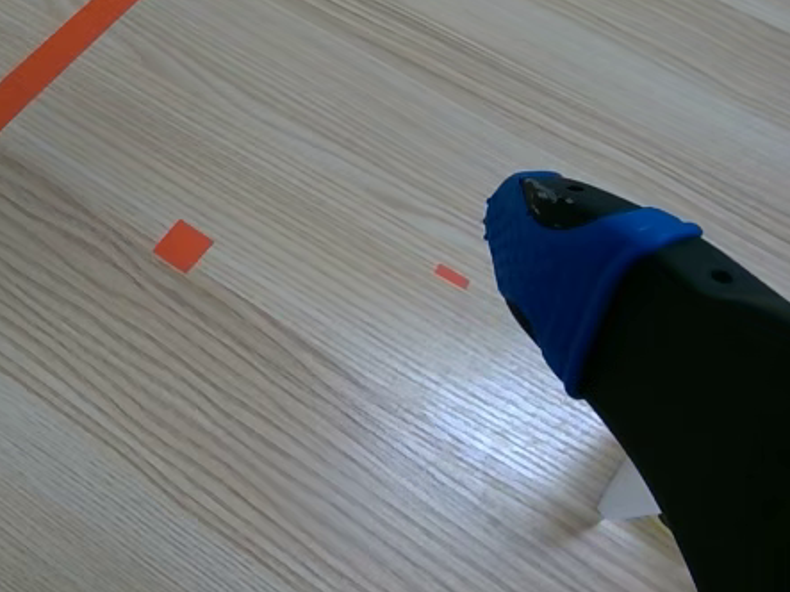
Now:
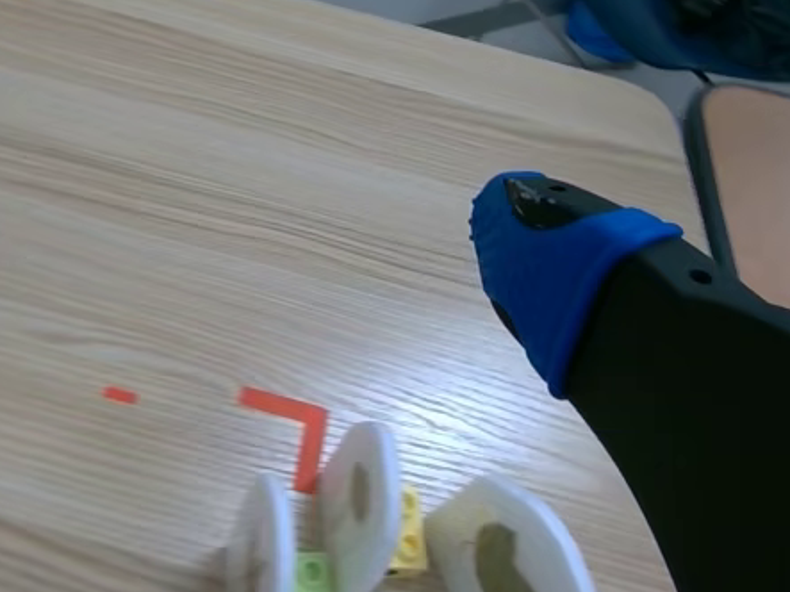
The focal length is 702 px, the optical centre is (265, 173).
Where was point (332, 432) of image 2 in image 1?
hidden
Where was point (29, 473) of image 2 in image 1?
[357, 323]
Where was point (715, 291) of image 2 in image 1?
on the gripper
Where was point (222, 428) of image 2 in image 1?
hidden
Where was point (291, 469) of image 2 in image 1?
hidden
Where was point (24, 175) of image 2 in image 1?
[372, 34]
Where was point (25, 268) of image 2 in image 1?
[368, 126]
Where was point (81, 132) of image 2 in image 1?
[431, 4]
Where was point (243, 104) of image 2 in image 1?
[603, 12]
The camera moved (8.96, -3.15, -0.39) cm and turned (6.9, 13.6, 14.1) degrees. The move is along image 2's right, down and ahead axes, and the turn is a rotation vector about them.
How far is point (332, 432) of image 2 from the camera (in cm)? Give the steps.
Same point in image 1: hidden, so can't triangulate
Depth by eye ~ 32.8 cm
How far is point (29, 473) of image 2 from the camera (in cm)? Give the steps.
Same point in image 1: (357, 323)
Lens distortion: small
Corrected for the turn = (357, 323) rotated by (-6.9, -13.6, -14.1) degrees = (237, 405)
Parallax in x = 237 - 29 = 208 px
Pixels from centre = 237 - 265 = -28 px
Depth = (focal length * move right - pixels from centre * move ahead) / parallax = (702 * 8.96 - (-28) * (-0.39)) / 208 = (6289.92 - 10.92) / 208 = 6279 / 208 = 30.2 cm
